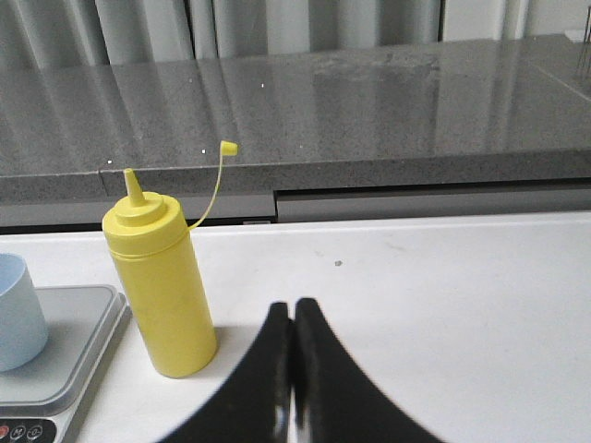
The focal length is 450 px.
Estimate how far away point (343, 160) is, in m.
0.56
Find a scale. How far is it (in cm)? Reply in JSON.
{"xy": [46, 394], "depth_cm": 37.4}
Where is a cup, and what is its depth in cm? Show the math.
Position in the image: (23, 327)
Endpoints: (24, 260), (24, 364)
Size in pixels = 364 - 260 = 104 px
True size ≈ 9.2 cm
Depth = focal length * true size / size in pixels = 450 * 9.2 / 104 = 39.8 cm
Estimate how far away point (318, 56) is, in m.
1.02
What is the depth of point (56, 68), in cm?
114.3
